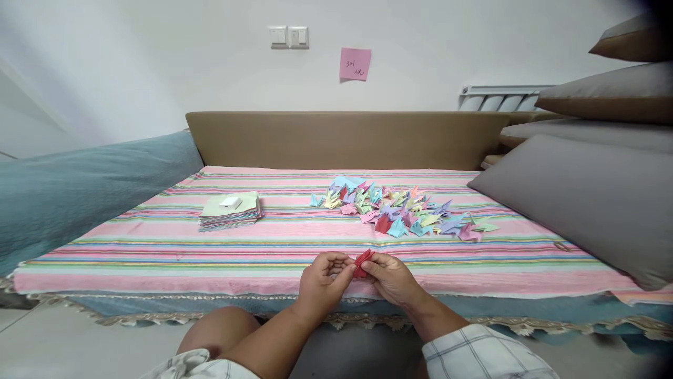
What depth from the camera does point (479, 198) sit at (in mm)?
611

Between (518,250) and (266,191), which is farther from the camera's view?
(266,191)

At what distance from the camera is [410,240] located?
17.11 inches

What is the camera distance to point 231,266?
14.17 inches

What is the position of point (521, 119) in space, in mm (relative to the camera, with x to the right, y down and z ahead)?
(919, -447, 806)

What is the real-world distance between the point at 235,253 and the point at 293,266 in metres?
0.14

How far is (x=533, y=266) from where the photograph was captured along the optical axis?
36.1 cm

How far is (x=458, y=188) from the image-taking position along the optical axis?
69.7 cm

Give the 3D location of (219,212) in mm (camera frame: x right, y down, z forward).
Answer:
(-292, 77, 446)

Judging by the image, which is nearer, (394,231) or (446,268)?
(446,268)

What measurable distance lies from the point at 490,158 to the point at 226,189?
3.976 feet

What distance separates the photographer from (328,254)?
9.75 inches

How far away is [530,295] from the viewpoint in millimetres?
329

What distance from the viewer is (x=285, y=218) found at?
1.642 ft

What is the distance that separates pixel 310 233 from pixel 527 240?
0.55 metres

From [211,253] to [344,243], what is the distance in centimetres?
31.2

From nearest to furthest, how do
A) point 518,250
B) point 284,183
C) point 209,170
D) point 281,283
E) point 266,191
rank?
point 281,283 → point 518,250 → point 266,191 → point 284,183 → point 209,170

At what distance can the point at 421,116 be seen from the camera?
2.847 ft

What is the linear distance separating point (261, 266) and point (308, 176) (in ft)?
1.78

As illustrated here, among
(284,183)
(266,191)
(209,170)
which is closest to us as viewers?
(266,191)

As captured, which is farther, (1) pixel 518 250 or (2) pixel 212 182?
(2) pixel 212 182

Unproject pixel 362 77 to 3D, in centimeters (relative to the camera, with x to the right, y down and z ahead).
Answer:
(15.8, -73.7, 82.8)

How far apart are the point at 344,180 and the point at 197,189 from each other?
2.013 ft
